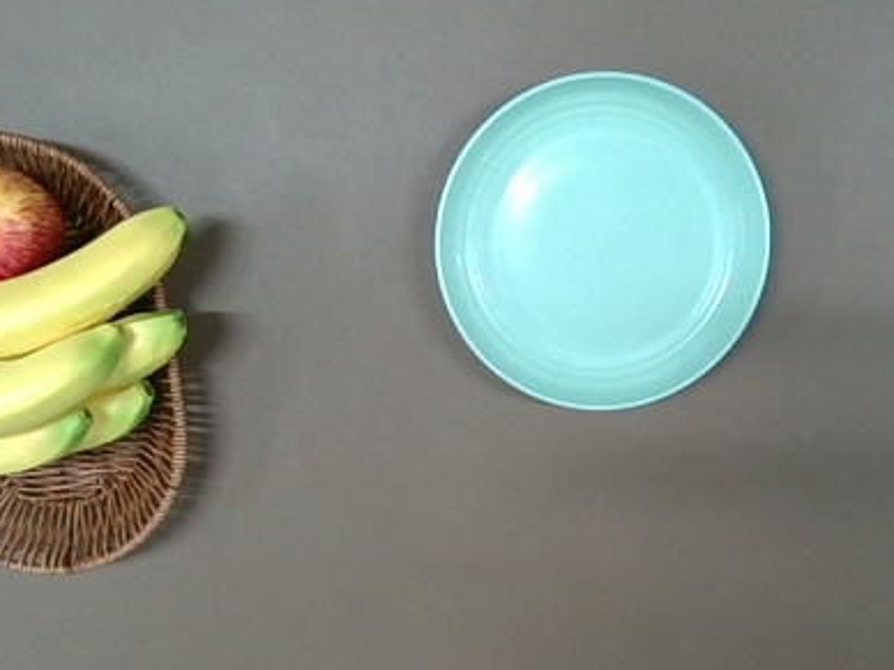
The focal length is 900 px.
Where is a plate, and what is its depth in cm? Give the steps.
Position in the image: (602, 224)
Endpoints: (602, 72), (602, 408)
Size in pixels = 408 − 72 = 336 px
Physical size ≈ 19.9 cm
Distance = focal length × physical size ÷ size in pixels = 900 × 19.9 ÷ 336 = 53.3 cm
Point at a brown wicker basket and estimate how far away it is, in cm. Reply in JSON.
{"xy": [74, 512], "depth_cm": 59.7}
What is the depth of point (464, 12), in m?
0.527
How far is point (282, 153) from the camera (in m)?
0.549
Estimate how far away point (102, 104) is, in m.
0.547
